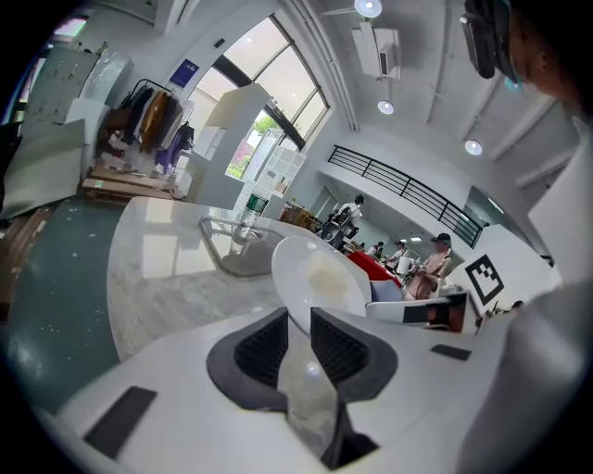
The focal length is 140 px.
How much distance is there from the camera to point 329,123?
400.0 centimetres

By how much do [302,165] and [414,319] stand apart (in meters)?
3.38

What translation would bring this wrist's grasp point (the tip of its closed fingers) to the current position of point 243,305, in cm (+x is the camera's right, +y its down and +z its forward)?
(-10.1, 6.0, 10.5)

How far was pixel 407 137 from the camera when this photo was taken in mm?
3693

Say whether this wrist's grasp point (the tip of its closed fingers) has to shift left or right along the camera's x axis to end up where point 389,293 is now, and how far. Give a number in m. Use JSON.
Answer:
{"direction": "right", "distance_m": 0.478}

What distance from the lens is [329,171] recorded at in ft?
16.11

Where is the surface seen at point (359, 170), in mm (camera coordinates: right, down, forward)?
(2247, -2472, 4572)

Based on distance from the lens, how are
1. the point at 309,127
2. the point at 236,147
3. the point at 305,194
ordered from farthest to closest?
the point at 305,194
the point at 309,127
the point at 236,147

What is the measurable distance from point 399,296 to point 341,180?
4.90 m

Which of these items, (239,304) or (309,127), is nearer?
(239,304)

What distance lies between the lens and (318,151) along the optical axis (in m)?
4.48

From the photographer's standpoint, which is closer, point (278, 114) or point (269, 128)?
point (278, 114)

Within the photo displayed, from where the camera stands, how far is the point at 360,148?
4.52 m

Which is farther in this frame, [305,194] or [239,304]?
[305,194]

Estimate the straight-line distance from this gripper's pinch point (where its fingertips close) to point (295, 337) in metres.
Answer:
0.14

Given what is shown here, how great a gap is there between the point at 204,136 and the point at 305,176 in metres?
3.69

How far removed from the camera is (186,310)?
14.7 cm

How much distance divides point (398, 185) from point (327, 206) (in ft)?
11.61

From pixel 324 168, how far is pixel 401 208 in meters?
3.09

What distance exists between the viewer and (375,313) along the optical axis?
16.0 centimetres

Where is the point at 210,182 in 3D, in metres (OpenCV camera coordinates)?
(-1.048, -0.668, 1.454)

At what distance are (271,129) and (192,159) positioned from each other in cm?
296.0

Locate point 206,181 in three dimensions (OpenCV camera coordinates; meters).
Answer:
(-1.079, -0.665, 1.403)

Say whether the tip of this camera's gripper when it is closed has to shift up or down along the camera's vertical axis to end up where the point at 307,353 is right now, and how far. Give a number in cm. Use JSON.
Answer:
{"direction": "down", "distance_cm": 12.2}

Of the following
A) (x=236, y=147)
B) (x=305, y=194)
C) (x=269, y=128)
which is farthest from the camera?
(x=305, y=194)

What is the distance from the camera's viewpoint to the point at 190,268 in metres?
0.21

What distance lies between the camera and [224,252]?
30.3 centimetres
